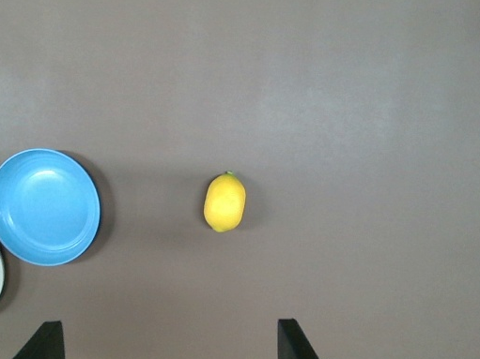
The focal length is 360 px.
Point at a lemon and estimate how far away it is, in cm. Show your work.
Position in the image: (225, 196)
Opposite edges: (219, 232), (231, 172)
Size in the image = sqrt((231 - 219)**2 + (232 - 172)**2) = 61 px
True size ~ 9.0 cm
Depth = focal length * true size / size in the image = 360 * 9.0 / 61 = 53.1 cm
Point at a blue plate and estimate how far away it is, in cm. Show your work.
Position in the image: (44, 200)
Opposite edges: (44, 149), (44, 265)
Size in the image = 265 - 149 = 116 px
True size ~ 19.7 cm
Depth = focal length * true size / size in the image = 360 * 19.7 / 116 = 61.1 cm
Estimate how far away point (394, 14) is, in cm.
51.7
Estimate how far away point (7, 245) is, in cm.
61.7
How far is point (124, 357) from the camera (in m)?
0.642
